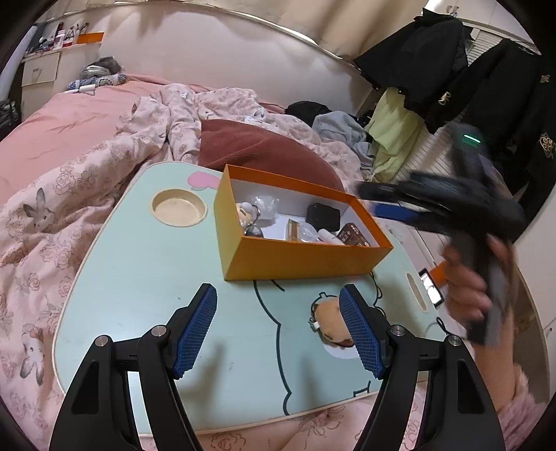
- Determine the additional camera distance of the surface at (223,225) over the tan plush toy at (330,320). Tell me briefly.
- Just about 33 mm.
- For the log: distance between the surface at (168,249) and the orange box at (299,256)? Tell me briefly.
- Roughly 139 mm.
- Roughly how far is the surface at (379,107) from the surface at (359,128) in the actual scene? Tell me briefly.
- Somewhere around 200 mm.
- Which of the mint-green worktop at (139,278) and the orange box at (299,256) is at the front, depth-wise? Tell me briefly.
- It's the mint-green worktop.
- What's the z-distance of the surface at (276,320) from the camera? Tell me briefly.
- I'd say 206 mm.
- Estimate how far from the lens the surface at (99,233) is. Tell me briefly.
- Looks like 174 mm.
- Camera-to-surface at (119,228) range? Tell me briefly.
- About 194 mm.
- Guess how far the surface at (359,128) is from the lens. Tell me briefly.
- Approximately 1105 mm.
